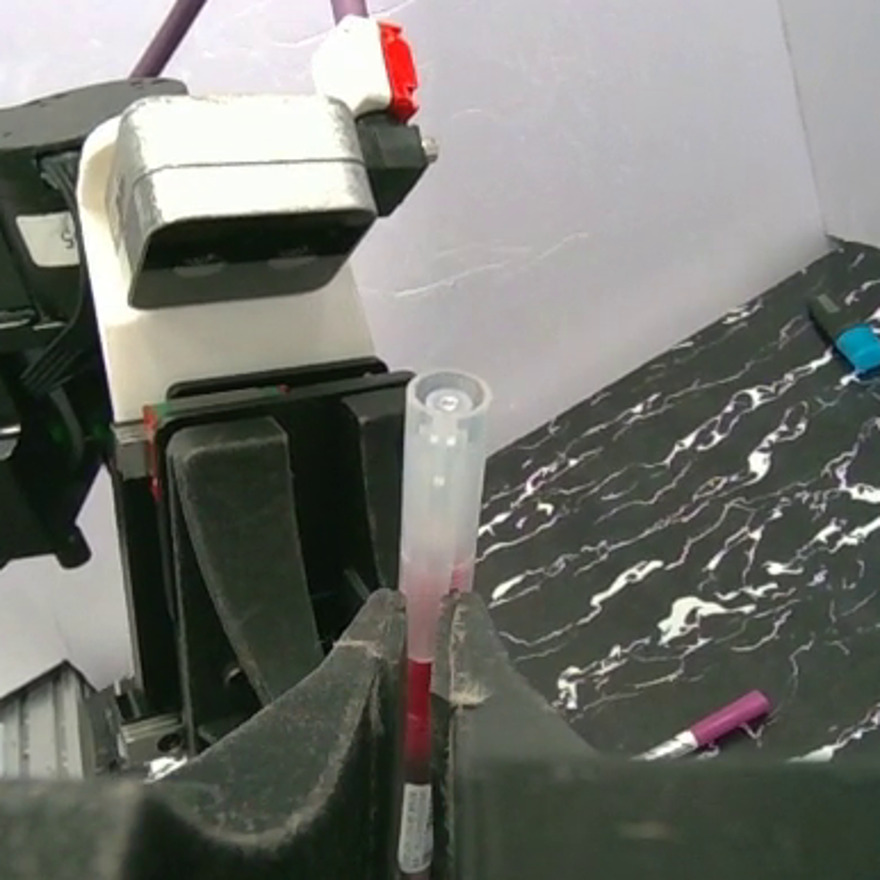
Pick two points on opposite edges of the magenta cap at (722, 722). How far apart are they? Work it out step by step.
Actual size ≈ 4.2 cm
Edge pixels: (694, 737), (767, 699)
Size in the image = √((767 − 694)² + (737 − 699)²) = 82 px
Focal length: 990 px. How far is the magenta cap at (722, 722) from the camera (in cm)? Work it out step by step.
Distance from the camera = focal length × actual size ÷ size in the image = 990 × 4.2 ÷ 82 = 50.7 cm
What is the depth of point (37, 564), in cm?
73.5
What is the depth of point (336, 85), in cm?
19.6
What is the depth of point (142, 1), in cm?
60.3
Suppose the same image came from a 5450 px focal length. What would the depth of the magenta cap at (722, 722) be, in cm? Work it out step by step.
Distance from the camera = focal length × actual size ÷ size in the image = 5450 × 4.2 ÷ 82 = 279.1 cm
